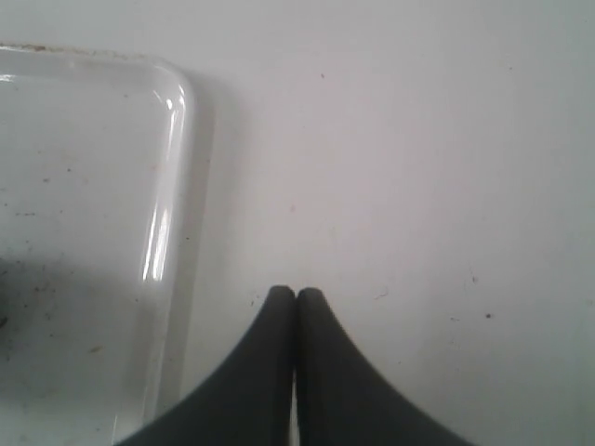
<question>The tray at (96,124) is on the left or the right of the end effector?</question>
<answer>Left</answer>
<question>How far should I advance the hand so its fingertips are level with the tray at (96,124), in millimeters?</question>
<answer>Approx. 146 mm</answer>
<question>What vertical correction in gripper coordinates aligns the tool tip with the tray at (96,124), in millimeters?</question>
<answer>Up by 25 mm</answer>
